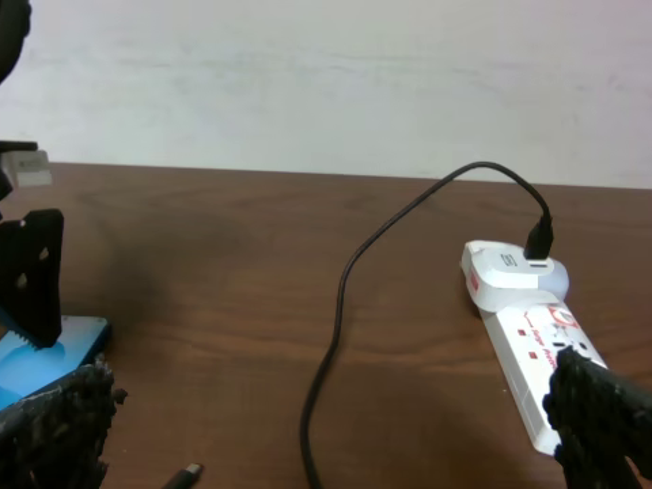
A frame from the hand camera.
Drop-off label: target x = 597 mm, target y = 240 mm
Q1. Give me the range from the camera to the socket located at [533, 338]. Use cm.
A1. 31.1 cm

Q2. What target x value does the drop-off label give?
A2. The label gives a target x of 597 mm.

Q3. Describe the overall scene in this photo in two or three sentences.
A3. A brown wood-grain surface sits in front of a pale wall, with a white power strip on the right and a black cable running from the white adapter plugged into it. On the left, a flat blue object is partly hidden behind dark gripper parts. More dark, rough-looking gripper parts show at the lower edges.

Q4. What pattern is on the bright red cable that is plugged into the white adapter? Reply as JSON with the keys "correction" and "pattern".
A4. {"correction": "The cable is black, not bright red.", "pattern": "none, it looks plain"}

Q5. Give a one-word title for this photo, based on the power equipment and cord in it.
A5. Charging

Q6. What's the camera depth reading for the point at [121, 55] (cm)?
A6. 54.9 cm

